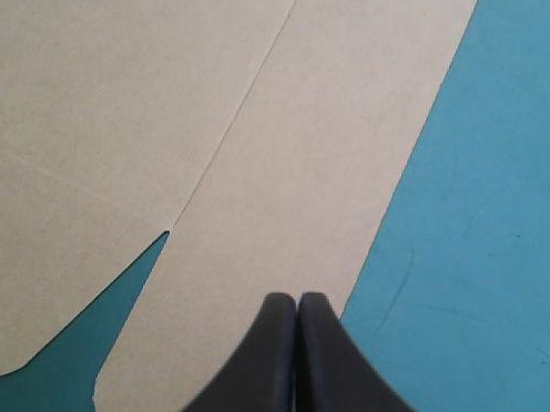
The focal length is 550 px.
**Question:** Measure the straight-line distance from the surface at (9, 44) to the surface at (40, 205).
**Answer:** Around 3.8 inches

**Question:** please estimate depth for the surface at (205, 55)
**Answer:** Around 12.3 inches

**Question:** Depth estimate for the surface at (107, 120), please.
**Answer:** Around 11.8 inches

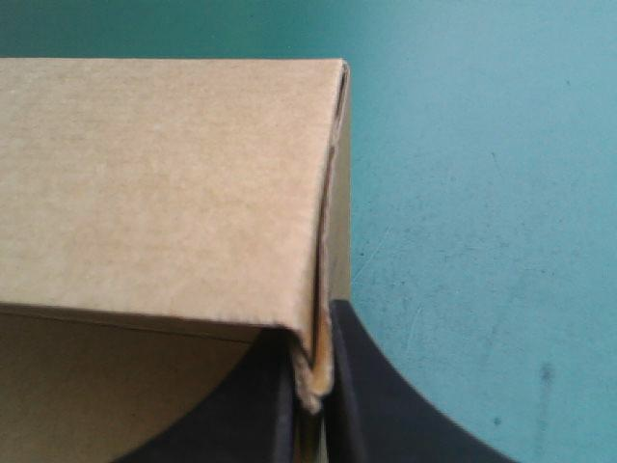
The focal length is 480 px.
**Question:** Measure the straight-line distance from the surface at (388, 331) to the surface at (281, 191).
**Answer:** Around 7.7 inches

**Question:** please estimate depth for the surface at (132, 108)
**Answer:** Around 5.3 inches

**Question:** Depth estimate for the surface at (594, 110), please.
**Answer:** Around 13.3 inches

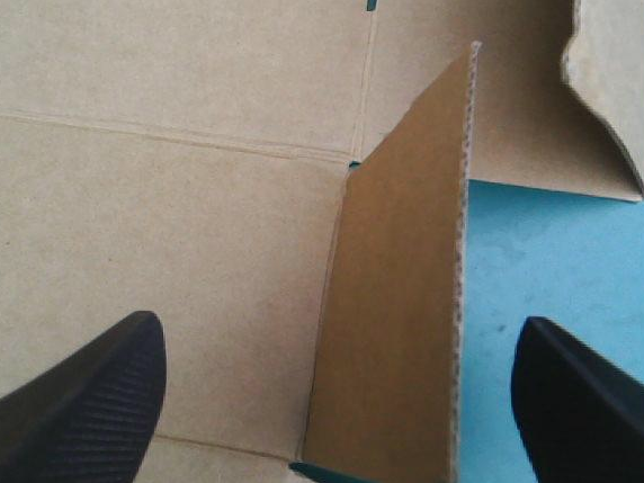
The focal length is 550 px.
**Question:** Measure the straight-line distance from the surface at (105, 55) to the surface at (350, 56).
**Answer:** Around 3.8 inches

**Question:** please estimate depth for the surface at (575, 304)
**Answer:** Around 7.6 inches

**Question:** Depth estimate for the surface at (296, 184), please.
**Answer:** Around 8.1 inches

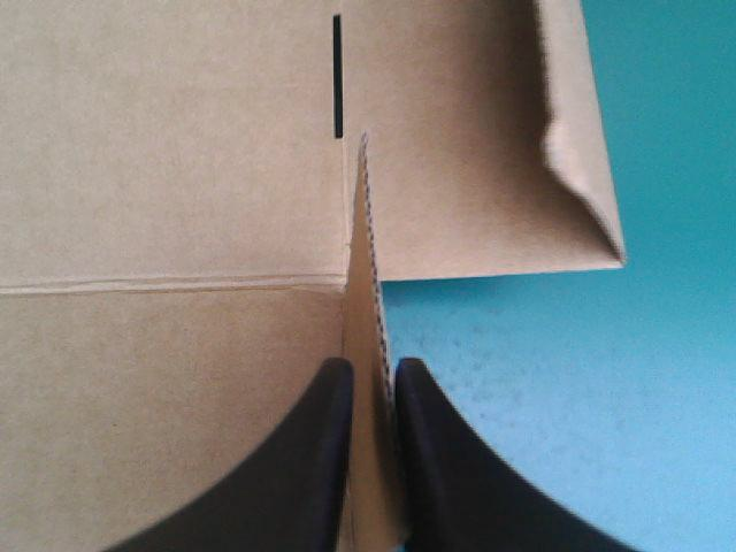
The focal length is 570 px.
**Question:** Measure the straight-line distance from the surface at (229, 536) to the surface at (152, 508).
**Answer:** Around 6.9 inches

**Question:** please estimate depth for the surface at (315, 396)
**Answer:** Around 3.9 inches

**Question:** Depth estimate for the surface at (332, 372), please.
**Answer:** Around 4.3 inches

